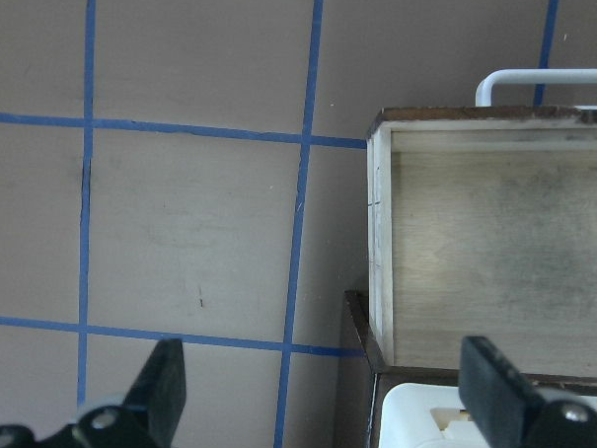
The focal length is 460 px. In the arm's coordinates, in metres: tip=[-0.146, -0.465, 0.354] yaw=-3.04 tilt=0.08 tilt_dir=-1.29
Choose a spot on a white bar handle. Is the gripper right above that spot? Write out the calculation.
White bar handle: pixel (508, 76)
Where the gripper would land: (311, 225)
Gap right in the picture ≈ 0.149 m
Gap up in the picture ≈ 0.130 m
Picture right, in the arm's axes = (cos(yaw), sin(yaw)) = (cos(-3.04), sin(-3.04)) = (-0.995, -0.101)
Picture up, in the arm's axes = (-sin(yaw), cos(yaw)) = (0.101, -0.995)
Move = gap right * picture right + gap up * picture up = 0.149 * (-0.995, -0.101) + 0.130 * (0.101, -0.995) = (-0.135, -0.144) m
Target = tip + move = (-0.146, -0.465) + (-0.135, -0.144) = (-0.281, -0.609) m
Length of the move = sqrt((-0.135)^2 + (-0.144)^2) = 0.197 m
Lined up (within 0.02 m)? 0.197 >= 0.02, so no
